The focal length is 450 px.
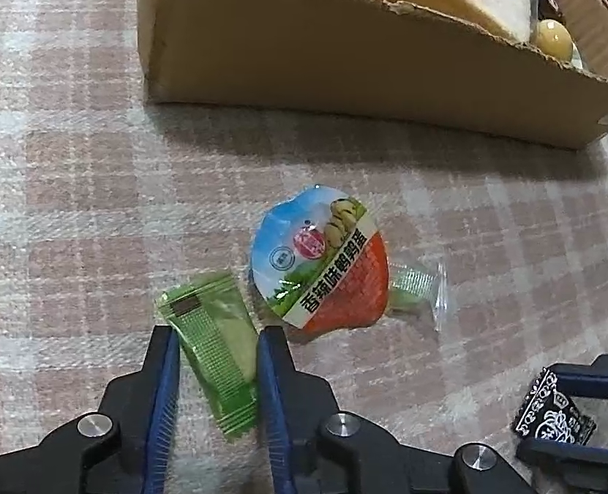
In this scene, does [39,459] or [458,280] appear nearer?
[39,459]

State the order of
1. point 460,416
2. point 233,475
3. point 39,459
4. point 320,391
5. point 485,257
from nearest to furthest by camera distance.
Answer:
point 39,459
point 320,391
point 233,475
point 460,416
point 485,257

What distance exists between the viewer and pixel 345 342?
0.14 meters

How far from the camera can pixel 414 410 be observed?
146 millimetres

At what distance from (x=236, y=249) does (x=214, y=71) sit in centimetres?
5.6

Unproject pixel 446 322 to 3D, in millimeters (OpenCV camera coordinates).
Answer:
(54, 28, 162)

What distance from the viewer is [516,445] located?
158mm

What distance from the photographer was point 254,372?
0.13 m

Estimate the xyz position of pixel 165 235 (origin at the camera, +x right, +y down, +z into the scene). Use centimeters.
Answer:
(-4.2, -0.3, 13.3)

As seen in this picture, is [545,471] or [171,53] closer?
[171,53]

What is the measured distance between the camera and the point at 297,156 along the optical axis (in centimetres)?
15.9

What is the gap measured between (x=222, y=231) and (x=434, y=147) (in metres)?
0.10

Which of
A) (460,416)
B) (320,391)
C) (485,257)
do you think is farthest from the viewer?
(485,257)

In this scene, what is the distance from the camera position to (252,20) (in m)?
0.11

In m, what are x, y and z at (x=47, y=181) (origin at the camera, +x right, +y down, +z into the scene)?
(-0.079, -0.020, 0.123)

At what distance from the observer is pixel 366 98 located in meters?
0.16

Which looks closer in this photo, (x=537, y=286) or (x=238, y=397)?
(x=238, y=397)

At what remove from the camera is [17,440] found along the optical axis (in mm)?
99

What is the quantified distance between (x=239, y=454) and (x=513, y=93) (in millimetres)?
162

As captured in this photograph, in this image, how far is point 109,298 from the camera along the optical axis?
121 millimetres

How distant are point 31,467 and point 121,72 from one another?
13.3cm

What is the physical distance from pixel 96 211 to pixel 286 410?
8.4 centimetres

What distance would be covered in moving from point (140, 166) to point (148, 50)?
0.04 metres
